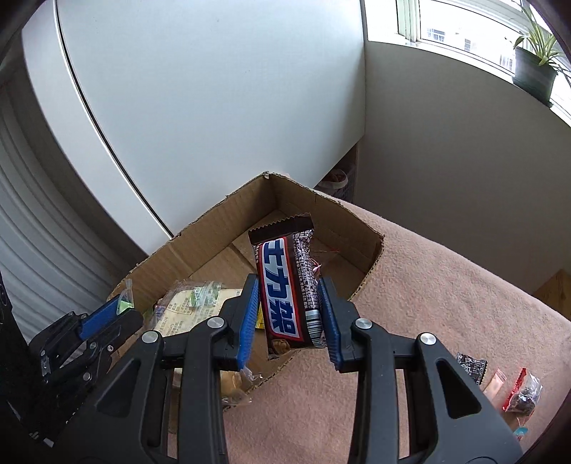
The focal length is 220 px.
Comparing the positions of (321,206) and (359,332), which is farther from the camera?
(321,206)

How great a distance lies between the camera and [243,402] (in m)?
0.110

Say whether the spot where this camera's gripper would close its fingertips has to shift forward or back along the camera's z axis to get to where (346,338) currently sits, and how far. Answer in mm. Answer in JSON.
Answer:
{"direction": "back", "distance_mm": 59}

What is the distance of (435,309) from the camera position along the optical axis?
0.590 ft

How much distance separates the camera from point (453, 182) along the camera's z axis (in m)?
0.523

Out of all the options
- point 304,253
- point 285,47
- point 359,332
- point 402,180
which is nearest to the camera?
point 359,332

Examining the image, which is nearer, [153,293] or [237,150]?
[153,293]

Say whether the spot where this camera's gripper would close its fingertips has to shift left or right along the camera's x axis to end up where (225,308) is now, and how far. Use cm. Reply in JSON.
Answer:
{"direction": "left", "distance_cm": 2.8}

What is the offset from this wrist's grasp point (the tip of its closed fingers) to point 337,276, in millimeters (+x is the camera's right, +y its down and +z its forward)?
(52, 18, 95)

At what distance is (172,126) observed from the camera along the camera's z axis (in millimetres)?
198

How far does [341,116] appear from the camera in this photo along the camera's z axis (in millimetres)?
480

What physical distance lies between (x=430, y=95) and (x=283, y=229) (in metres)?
0.583

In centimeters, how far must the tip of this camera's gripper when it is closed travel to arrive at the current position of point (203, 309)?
8.7

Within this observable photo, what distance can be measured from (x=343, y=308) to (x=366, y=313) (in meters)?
0.134

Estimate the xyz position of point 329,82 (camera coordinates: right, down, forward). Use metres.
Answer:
(0.089, -0.299, 0.385)

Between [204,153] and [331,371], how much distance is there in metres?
0.278

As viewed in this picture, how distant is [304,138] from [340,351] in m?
0.400

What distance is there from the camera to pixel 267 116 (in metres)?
0.306

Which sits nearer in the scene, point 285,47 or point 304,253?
point 304,253

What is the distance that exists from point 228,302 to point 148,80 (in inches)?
8.54

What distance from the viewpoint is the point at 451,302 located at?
0.585 feet

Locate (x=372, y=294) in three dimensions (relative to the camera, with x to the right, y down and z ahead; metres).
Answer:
(0.089, 0.073, 0.208)

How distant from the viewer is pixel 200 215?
0.929 feet

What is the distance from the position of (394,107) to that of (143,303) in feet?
2.331

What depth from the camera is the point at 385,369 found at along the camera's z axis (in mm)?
52

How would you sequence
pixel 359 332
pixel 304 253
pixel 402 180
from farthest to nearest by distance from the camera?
pixel 402 180 > pixel 304 253 > pixel 359 332

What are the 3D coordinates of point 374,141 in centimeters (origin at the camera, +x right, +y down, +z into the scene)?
(28.2, -27.0, 63.3)
